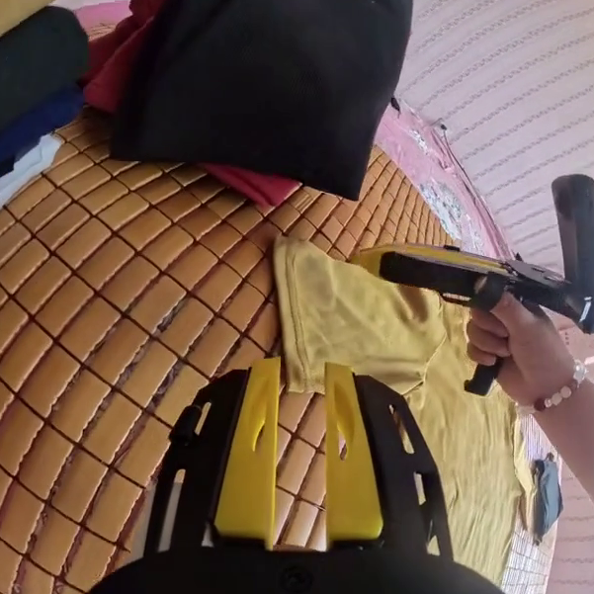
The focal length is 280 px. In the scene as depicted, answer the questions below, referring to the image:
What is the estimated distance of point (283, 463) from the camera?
0.521 ft

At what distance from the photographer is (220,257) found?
0.200 metres

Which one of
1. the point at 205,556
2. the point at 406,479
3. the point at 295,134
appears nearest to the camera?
the point at 205,556

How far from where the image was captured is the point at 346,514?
0.174ft

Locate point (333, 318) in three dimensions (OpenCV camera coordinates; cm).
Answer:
(3.1, 1.8, 23.8)

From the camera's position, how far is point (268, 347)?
18.7 cm

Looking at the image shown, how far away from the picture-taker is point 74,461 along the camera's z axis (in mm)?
97

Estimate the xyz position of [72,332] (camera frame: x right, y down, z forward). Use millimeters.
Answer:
(-124, 12, 126)

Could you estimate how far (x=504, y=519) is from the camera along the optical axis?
29.0 centimetres

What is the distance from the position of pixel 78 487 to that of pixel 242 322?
0.140m

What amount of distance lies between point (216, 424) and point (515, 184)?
5.801 ft

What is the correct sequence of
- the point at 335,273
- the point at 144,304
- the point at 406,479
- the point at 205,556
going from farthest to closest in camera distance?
the point at 335,273 > the point at 144,304 > the point at 406,479 > the point at 205,556

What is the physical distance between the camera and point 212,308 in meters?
0.177

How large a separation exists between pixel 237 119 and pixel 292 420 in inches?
8.09

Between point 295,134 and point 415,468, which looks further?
point 295,134

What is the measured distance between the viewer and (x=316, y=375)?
20.0 cm

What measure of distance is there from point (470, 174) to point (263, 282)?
1.593 metres

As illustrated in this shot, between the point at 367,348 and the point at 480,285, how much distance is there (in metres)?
0.118

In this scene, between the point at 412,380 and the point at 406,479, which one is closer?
the point at 406,479

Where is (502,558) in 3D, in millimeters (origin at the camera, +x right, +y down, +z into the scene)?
(367, 428, 250)

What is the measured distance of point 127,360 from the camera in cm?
13.6

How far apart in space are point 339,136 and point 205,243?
13.0cm

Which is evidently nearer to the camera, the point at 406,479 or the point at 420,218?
the point at 406,479
